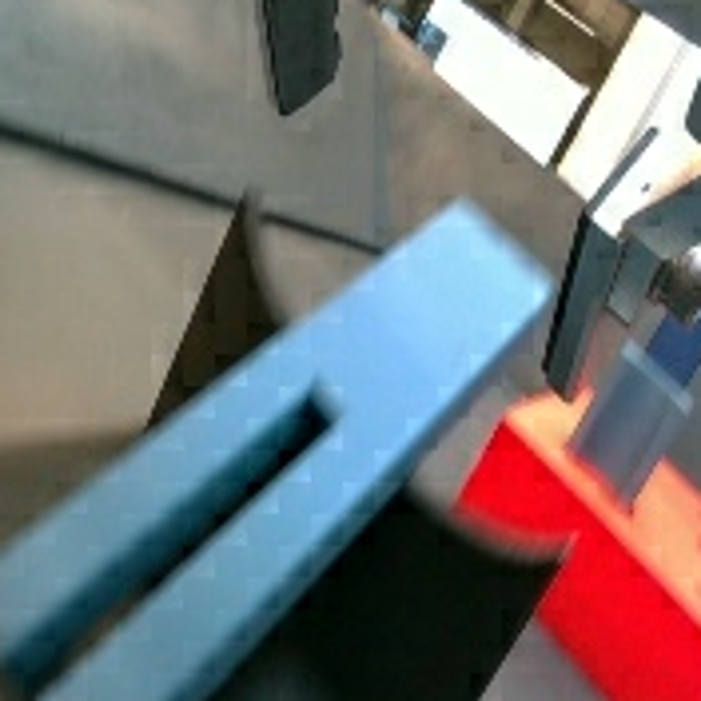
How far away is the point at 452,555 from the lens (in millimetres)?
155

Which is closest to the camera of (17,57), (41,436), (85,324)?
(41,436)

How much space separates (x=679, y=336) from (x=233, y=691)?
36.1 cm

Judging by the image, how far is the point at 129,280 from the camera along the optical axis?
0.932ft

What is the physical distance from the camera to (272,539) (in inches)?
5.22

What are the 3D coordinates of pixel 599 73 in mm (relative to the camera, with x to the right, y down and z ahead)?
(1231, -1028, 2951)

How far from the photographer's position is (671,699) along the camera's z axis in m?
0.262

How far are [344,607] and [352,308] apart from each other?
0.061 m

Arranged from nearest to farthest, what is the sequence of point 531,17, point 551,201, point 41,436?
point 41,436
point 551,201
point 531,17

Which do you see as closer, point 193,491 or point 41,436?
point 193,491

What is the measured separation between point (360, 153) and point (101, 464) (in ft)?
1.518

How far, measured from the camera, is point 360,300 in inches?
6.74

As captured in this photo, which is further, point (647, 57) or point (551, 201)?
point (647, 57)

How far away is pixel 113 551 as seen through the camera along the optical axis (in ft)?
0.419

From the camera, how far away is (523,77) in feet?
6.707

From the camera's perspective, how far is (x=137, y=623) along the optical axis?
0.121 metres

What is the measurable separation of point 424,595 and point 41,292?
0.554 feet

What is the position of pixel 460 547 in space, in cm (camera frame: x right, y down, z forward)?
(2.7, 3.7, 15.4)

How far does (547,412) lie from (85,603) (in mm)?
276

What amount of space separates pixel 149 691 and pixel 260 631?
0.024m

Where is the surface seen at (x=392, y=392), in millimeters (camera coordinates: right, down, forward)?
(11, 8, 157)

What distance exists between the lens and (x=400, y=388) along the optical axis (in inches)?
6.19

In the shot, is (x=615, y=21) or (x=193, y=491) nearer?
(x=193, y=491)
